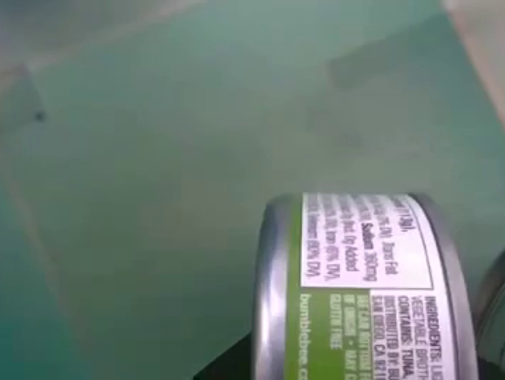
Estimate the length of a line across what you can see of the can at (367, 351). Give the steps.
Physical span ~ 3.3 cm
Opposite edges: (253, 351), (474, 351)
Apparent span = 474 - 253 = 221 px
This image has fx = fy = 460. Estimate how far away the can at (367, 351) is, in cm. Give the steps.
Distance = focal length * physical span / apparent span = 460 * 3.3 / 221 = 6.9 cm
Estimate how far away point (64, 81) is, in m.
0.155
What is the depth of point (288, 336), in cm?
6.8
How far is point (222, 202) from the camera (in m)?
0.157
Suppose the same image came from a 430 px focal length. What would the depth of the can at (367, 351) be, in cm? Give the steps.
Distance = focal length * physical span / apparent span = 430 * 3.3 / 221 = 6.4 cm
